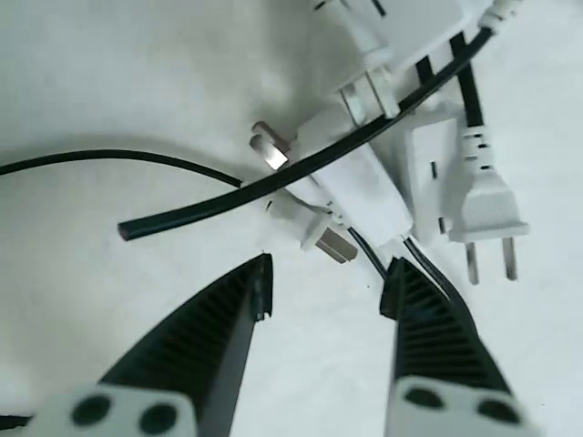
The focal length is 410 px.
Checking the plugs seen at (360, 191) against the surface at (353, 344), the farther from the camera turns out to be the surface at (353, 344).
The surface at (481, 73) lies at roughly six inches from the camera.
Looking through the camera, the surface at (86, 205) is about seven inches away.
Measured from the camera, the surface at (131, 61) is six inches away.
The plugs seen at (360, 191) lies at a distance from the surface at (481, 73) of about three inches.
